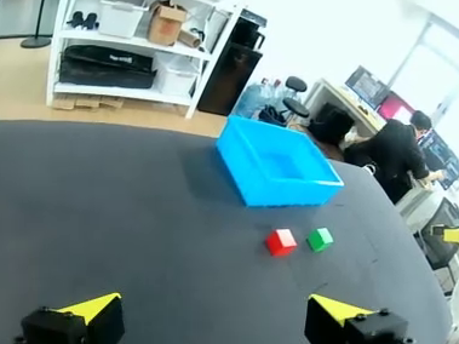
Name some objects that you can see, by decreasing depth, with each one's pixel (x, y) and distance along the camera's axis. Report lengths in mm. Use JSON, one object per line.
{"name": "computer monitor", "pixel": [372, 91], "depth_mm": 2366}
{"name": "black stool", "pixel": [294, 84], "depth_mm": 2251}
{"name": "water bottle", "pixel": [248, 104], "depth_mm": 2237}
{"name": "white plastic storage box", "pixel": [176, 75], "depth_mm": 1662}
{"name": "white metal shelf", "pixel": [178, 49], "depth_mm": 1444}
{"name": "white metal shelf", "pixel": [59, 87], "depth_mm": 1373}
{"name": "black case", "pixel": [80, 64], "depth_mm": 1356}
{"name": "cardboard box", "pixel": [167, 18], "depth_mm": 1228}
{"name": "white plastic storage box", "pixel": [116, 18], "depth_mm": 1128}
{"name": "blue plastic bin", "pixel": [270, 165], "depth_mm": 529}
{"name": "green cube", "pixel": [319, 240], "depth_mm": 409}
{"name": "red cube", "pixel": [280, 241], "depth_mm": 358}

